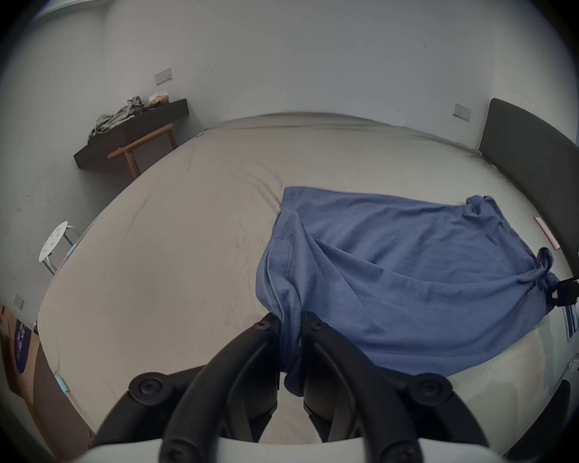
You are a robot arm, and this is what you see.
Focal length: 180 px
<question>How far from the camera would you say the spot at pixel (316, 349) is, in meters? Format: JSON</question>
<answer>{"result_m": 0.073}</answer>
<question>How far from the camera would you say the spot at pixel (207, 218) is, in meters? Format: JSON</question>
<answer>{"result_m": 0.341}</answer>
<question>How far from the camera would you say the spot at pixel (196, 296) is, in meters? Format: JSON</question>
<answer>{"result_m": 0.225}</answer>
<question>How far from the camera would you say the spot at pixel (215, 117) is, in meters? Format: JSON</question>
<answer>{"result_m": 1.110}</answer>
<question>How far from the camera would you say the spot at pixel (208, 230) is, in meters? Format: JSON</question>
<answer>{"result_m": 0.318}</answer>
